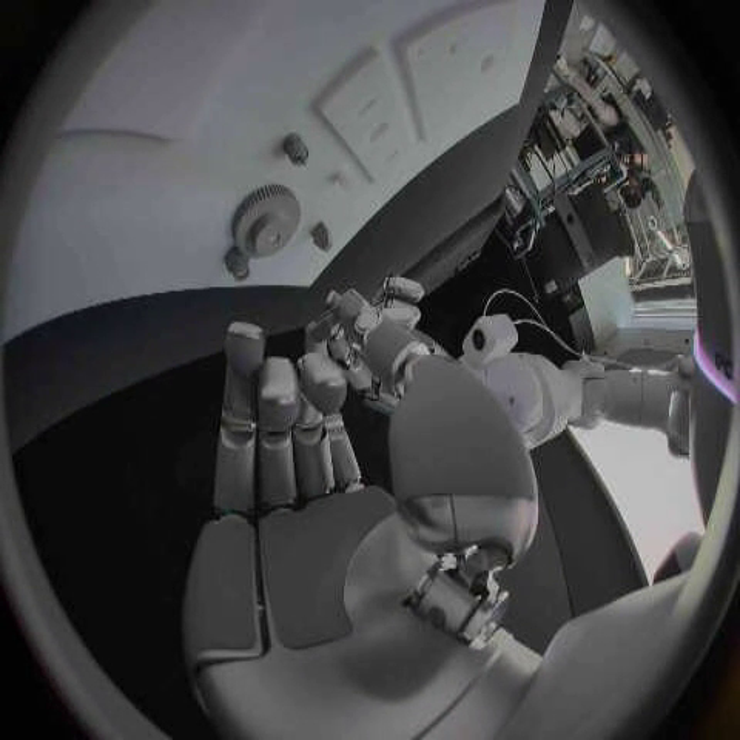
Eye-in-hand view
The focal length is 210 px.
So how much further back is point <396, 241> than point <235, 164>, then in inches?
About 12.3 inches

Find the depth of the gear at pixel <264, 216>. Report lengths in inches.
About 5.3 inches

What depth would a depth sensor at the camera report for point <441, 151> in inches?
About 7.6 inches

